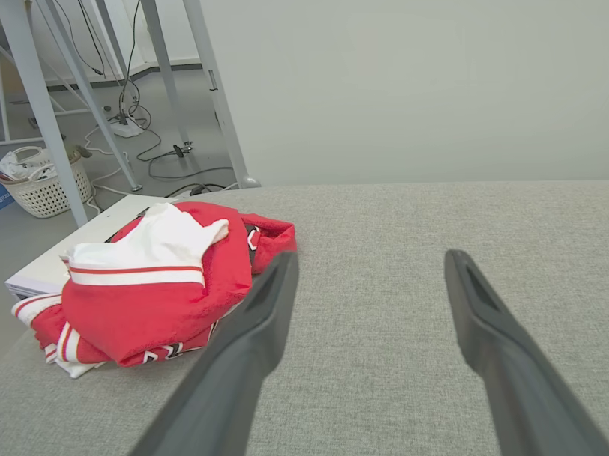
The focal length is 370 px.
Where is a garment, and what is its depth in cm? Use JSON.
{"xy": [158, 282], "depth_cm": 26.5}
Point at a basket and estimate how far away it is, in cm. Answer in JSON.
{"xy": [38, 195], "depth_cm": 111.3}
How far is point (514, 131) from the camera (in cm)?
61.1
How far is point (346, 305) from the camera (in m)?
0.288
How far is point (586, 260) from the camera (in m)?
0.306
